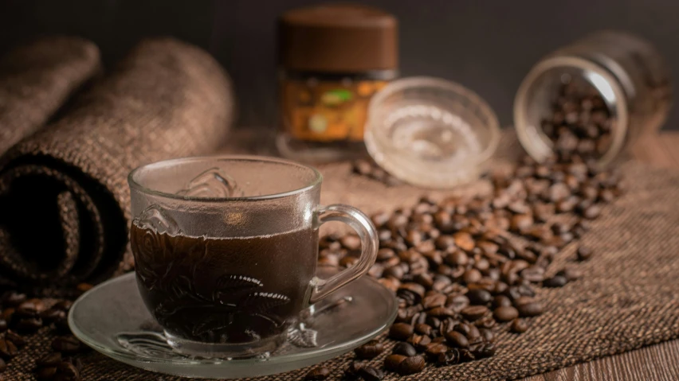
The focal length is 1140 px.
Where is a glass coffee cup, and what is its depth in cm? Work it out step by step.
Location: (233, 249)
Endpoints: (133, 251), (377, 246)
Apparent span = sqrt((377 - 133)**2 + (251 - 246)**2) = 244 px
True span ~ 10.0 cm
Depth = focal length * true span / apparent span = 1140 * 10.0 / 244 = 46.7 cm
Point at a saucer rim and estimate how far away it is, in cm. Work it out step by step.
Location: (233, 363)
Endpoints: (72, 332), (381, 332)
Apparent span = 381 - 72 = 309 px
True span ~ 12.5 cm
Depth = focal length * true span / apparent span = 1140 * 12.5 / 309 = 46.1 cm
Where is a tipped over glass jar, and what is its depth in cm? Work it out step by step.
Location: (592, 98)
Endpoints: (517, 130), (667, 66)
Apparent span = sqrt((667 - 517)**2 + (130 - 66)**2) = 163 px
True span ~ 10.7 cm
Depth = focal length * true span / apparent span = 1140 * 10.7 / 163 = 74.8 cm
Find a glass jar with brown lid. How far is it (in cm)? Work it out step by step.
Location: (331, 77)
Endpoints: (307, 160), (353, 5)
Apparent span = sqrt((353 - 307)**2 + (160 - 5)**2) = 162 px
True span ~ 10.5 cm
Depth = focal length * true span / apparent span = 1140 * 10.5 / 162 = 73.9 cm
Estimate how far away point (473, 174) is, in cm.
71.9
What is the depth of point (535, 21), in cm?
85.0
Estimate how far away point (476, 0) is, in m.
0.842
